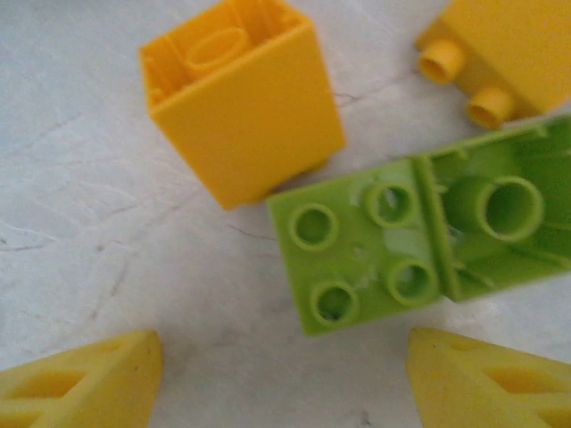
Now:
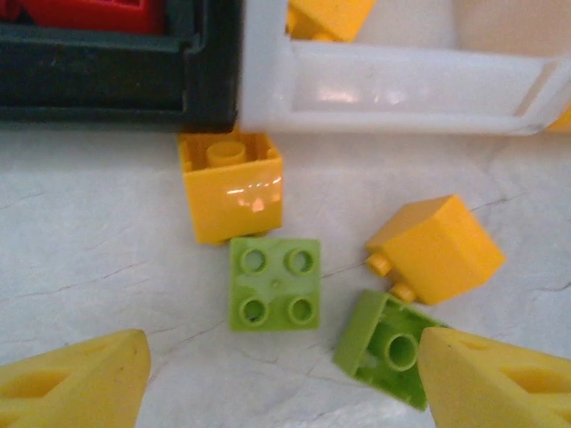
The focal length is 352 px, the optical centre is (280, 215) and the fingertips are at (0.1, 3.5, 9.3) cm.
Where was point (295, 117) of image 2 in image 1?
out of view
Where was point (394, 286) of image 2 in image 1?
[475, 96]
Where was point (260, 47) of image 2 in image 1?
out of view
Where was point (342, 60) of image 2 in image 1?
out of view
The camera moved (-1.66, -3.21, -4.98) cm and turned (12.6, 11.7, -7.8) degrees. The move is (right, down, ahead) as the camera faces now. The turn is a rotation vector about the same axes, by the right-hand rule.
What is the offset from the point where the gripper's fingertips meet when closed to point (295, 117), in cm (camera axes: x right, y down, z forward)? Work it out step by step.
Same point in image 1: out of view, so can't triangulate
Depth by eye ≈ 11.0 cm
Right of the camera = (x - centre x) × depth / focal length = (295 - 280) × 11.0 / 352 = 0.5 cm
Down from the camera = (y - centre y) × depth / focal length = (117 - 215) × 11.0 / 352 = -3.1 cm
Offset = (right, down, depth) - fingertips = (0.5, -3.1, 11.0) - (0.1, 3.5, 9.3) = (0.4, -6.6, 1.7) cm
Between the fingers? no
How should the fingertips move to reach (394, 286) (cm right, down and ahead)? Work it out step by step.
Same point in image 1: (475, 96)
Lens distortion: small
Without the rotation = (475, 96) rotated by (-12.6, -11.7, 7.8) degrees = (391, 203)
Parallax in y = 203 - 286 = -83 px
Pixels from centre = 203 - 215 = -12 px
Depth = (focal length × move down - pixels from centre × move ahead) / parallax = (352 × (-3.21) - (-12) × (-4.98)) / (-83) = (-1129.92 - 59.76) / (-83) = -1189.68 / (-83) = 14.3 cm
Right of the camera = (x - centre x) × depth / focal length = (394 - 280) × 14.3 / 352 = 4.6 cm
Down from the camera = (y - centre y) × depth / focal length = (286 - 215) × 14.3 / 352 = 2.9 cm
Offset = (right, down, depth) - fingertips = (4.6, 2.9, 14.3) - (0.1, 3.5, 9.3) = (4.5, -0.6, 5.0) cm
Between the fingers? no
